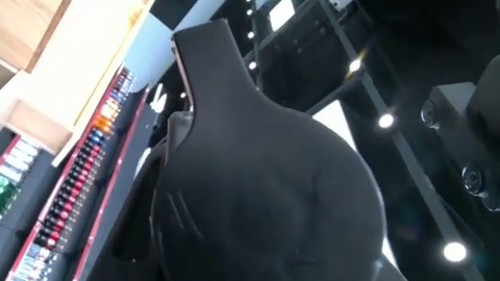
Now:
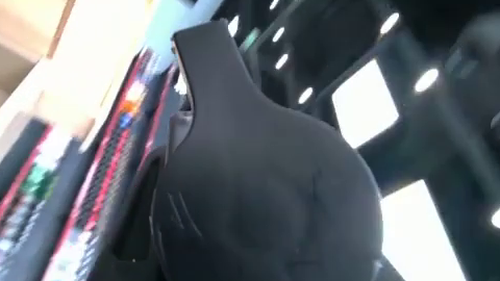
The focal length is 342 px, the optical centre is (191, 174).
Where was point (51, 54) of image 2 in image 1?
[30, 69]
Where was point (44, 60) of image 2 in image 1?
[22, 74]
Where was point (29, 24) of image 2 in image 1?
[11, 35]
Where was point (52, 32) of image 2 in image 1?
[34, 46]
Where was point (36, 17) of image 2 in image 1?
[20, 29]
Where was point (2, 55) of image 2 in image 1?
out of view
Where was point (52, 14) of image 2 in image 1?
[36, 28]
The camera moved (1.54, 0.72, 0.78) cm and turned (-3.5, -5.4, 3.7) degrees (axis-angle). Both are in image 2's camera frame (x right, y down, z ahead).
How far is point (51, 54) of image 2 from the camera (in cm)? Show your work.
Same point in image 1: (30, 69)
Lens distortion: small
Without the rotation = (30, 69) rotated by (3.5, 5.4, -3.7) degrees = (58, 60)
Disparity in x = 58 − 51 = 7 px, too small to triangulate
Estimated depth ≈ 81.9 cm
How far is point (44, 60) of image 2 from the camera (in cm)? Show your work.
Same point in image 1: (22, 74)
Lens distortion: small
Without the rotation = (22, 74) rotated by (3.5, 5.4, -3.7) degrees = (51, 66)
Disparity in x = 51 − 44 = 7 px, too small to triangulate
Estimated depth ≈ 80.9 cm
